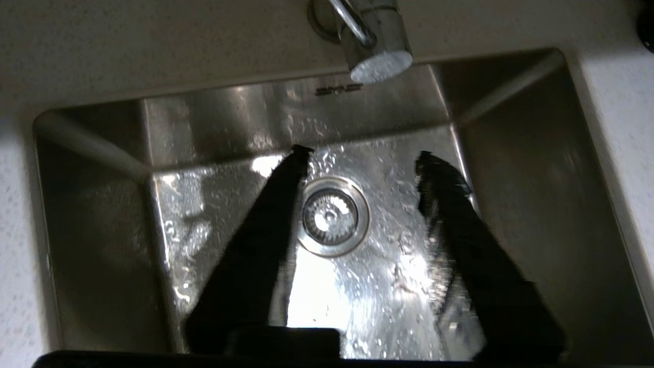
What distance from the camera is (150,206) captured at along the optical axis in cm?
44.4

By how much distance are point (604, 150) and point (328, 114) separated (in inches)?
11.79

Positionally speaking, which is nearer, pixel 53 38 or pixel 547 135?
pixel 53 38

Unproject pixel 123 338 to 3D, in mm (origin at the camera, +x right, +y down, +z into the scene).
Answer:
(-203, 147, 327)

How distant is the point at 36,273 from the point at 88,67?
16.0 cm

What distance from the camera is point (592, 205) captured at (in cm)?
35.9

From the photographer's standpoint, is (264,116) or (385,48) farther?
(264,116)

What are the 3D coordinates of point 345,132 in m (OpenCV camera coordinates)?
(0.025, -0.083, 0.484)

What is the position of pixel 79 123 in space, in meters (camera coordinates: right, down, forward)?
(-0.216, -0.057, 0.285)

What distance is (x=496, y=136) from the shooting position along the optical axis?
0.465 metres

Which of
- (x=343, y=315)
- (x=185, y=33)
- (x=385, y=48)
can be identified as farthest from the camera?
(x=343, y=315)

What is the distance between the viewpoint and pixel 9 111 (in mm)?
247

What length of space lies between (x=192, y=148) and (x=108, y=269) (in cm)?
16.2

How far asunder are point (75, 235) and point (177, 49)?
0.182 metres

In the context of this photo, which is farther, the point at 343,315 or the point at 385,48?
the point at 343,315

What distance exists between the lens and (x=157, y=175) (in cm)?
45.1

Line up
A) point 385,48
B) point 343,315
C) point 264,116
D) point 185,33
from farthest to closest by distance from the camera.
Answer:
point 343,315
point 264,116
point 185,33
point 385,48

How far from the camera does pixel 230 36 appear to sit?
0.287 m

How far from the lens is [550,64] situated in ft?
1.212

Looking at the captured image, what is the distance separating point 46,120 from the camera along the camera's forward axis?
26.0cm

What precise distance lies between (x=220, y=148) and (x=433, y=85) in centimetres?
27.5

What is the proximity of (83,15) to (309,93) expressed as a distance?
19.8cm

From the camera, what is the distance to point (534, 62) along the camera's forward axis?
37.7 centimetres
